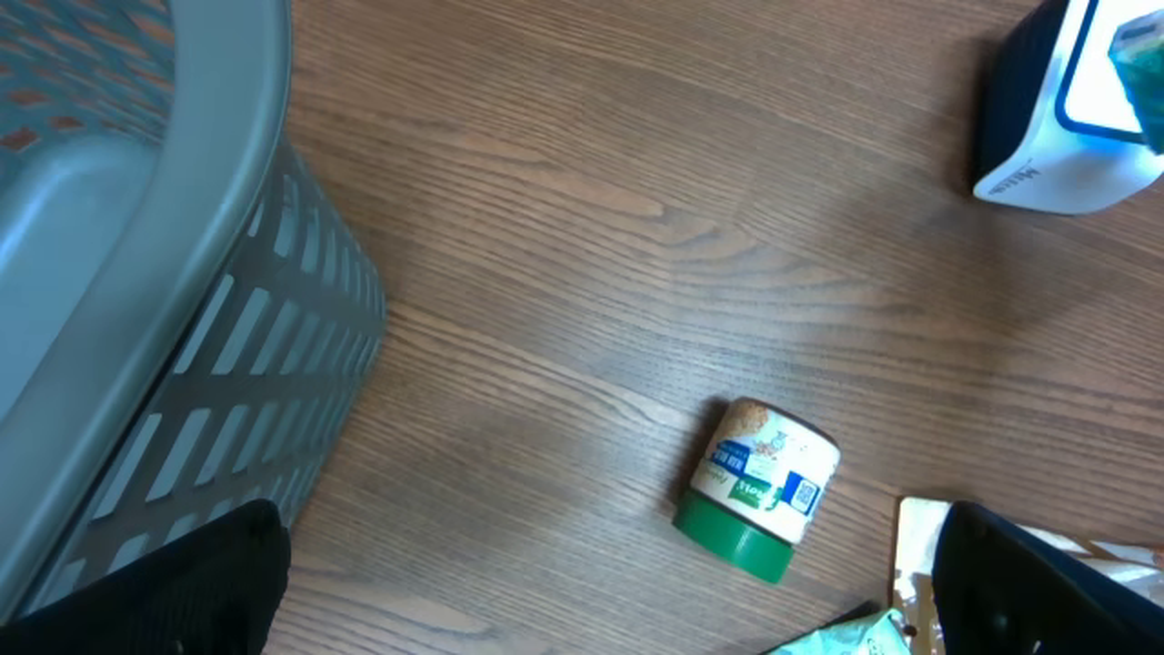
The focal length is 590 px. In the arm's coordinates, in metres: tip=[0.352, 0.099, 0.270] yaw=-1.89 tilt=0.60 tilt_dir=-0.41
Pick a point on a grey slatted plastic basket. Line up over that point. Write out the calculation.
Grey slatted plastic basket: at (191, 293)
Going straight down, the gripper lands at: (553, 443)
Gap right in the image ≈ -0.065 m
Gap up in the image ≈ 0.038 m
Image right, in the arm's axes = (cos(yaw), sin(yaw)) = (cos(-1.89), sin(-1.89)) = (-0.314, -0.949)
Image up, in the arm's axes = (-sin(yaw), cos(yaw)) = (0.949, -0.314)
Move = gap right × image right + gap up × image up = -0.065 × (-0.314, -0.949) + 0.038 × (0.949, -0.314) = (0.056, 0.050) m
Goal = tip + move = (0.352, 0.099) + (0.056, 0.050) = (0.408, 0.149) m
Length of the move = √(0.056² + 0.050²) = 0.075 m
Lined up before the move (within 0.02 m)? 0.075 ≥ 0.02, so no
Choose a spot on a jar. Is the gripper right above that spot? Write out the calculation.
Jar: at (750, 501)
Going straight down, the gripper lands at: (553, 443)
Gap right in the image ≈ 0.101 m
Gap up in the image ≈ -0.026 m
Image right, in the arm's axes = (cos(yaw), sin(yaw)) = (cos(-1.89), sin(-1.89)) = (-0.314, -0.949)
Image up, in the arm's axes = (-sin(yaw), cos(yaw)) = (0.949, -0.314)
Move = gap right × image right + gap up × image up = 0.101 × (-0.314, -0.949) + (-0.026) × (0.949, -0.314) = (-0.056, -0.088) m
Goal = tip + move = (0.352, 0.099) + (-0.056, -0.088) = (0.296, 0.011) m
Length of the move = √((-0.056)² + (-0.088)²) = 0.104 m
Lined up (within 0.02 m)? 0.104 ≥ 0.02, so no
